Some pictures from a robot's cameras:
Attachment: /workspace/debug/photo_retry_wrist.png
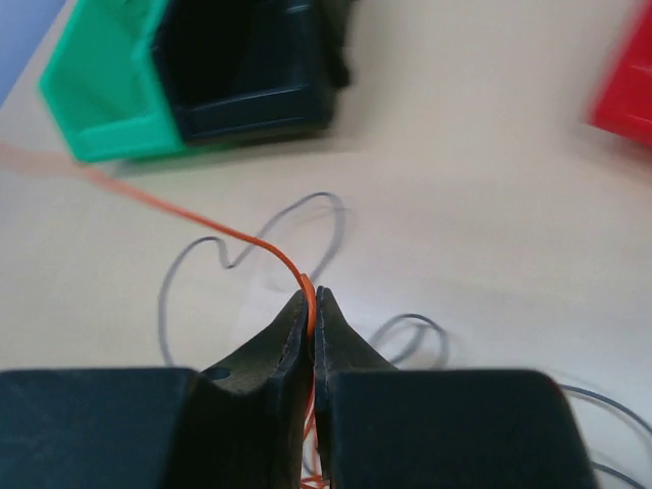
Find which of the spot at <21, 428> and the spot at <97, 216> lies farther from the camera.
spot at <97, 216>
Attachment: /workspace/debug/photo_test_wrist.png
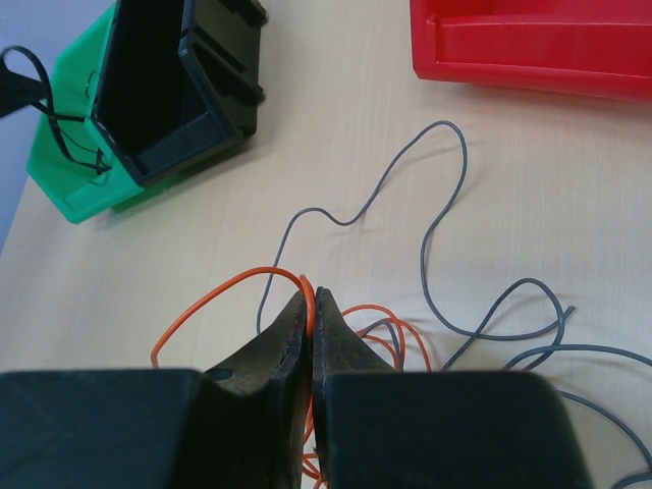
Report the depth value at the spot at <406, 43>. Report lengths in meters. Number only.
0.26
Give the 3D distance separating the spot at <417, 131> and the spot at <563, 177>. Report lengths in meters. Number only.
0.08
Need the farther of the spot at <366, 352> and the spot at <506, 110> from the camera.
spot at <506, 110>
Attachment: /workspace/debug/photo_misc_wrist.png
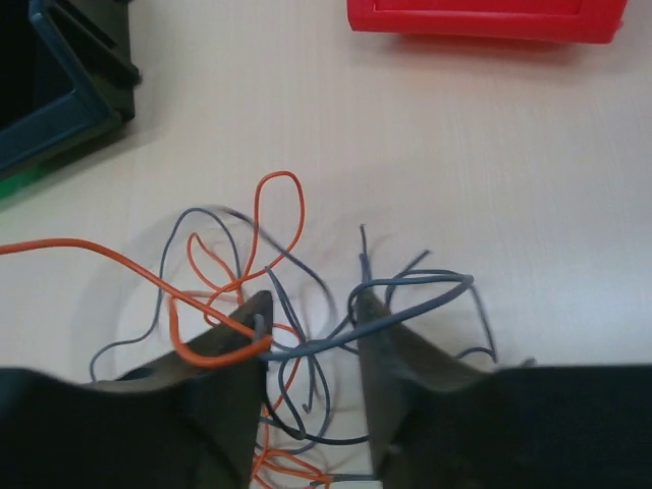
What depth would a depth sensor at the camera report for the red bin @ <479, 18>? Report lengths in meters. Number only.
0.18
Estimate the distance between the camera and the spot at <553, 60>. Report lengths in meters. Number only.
0.19
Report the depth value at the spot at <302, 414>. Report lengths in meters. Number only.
0.19
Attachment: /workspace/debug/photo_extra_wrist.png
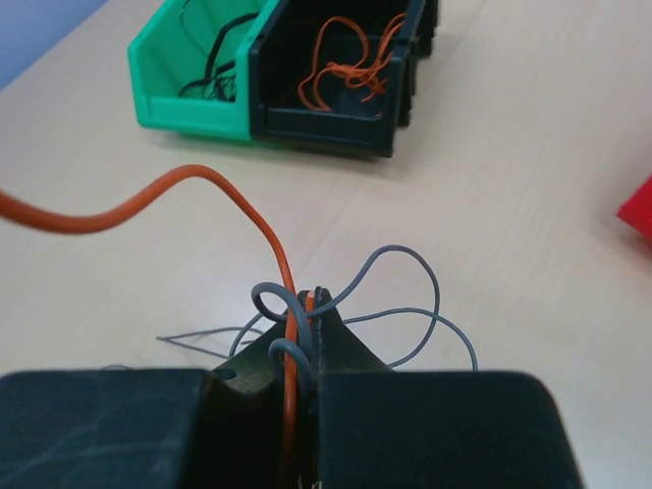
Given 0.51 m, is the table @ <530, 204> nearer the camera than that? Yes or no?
yes
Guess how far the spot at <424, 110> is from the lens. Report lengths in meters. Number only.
0.34
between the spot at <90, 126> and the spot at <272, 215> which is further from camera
spot at <90, 126>
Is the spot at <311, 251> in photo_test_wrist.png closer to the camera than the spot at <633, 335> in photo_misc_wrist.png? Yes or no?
no
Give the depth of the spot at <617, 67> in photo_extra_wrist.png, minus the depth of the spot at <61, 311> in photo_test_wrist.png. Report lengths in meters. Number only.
-0.11
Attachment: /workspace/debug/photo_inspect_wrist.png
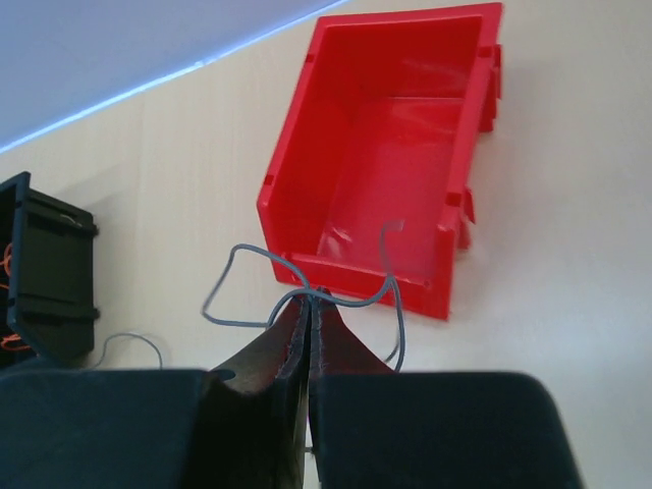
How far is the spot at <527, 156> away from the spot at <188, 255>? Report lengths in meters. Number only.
0.28
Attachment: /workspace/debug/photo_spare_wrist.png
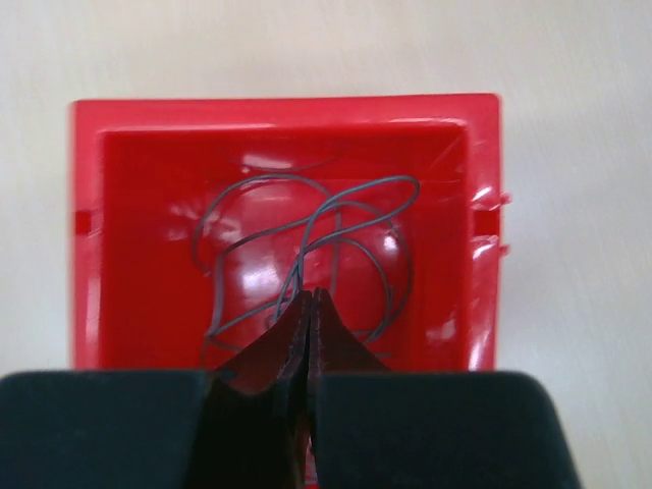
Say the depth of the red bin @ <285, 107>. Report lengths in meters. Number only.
0.11
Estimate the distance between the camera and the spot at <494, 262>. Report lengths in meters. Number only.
0.11
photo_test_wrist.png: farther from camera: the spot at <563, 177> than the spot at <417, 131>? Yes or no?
no
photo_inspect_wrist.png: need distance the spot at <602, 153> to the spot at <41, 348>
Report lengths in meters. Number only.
0.43
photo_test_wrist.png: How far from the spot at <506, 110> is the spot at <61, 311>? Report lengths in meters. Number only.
0.46
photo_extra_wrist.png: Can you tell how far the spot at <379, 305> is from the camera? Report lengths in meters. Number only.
0.26
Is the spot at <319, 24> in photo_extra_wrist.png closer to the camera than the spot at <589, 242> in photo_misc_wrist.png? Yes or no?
no
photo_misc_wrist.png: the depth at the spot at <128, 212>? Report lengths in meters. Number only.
0.26
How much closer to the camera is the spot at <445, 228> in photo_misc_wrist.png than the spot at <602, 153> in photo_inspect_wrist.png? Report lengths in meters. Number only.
0.06
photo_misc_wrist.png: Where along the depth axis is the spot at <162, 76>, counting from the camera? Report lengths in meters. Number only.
0.29
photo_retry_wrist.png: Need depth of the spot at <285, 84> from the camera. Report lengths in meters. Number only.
0.31
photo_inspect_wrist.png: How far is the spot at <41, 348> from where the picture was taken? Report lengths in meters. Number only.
0.32
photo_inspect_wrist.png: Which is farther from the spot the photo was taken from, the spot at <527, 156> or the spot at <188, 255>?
spot at <188, 255>
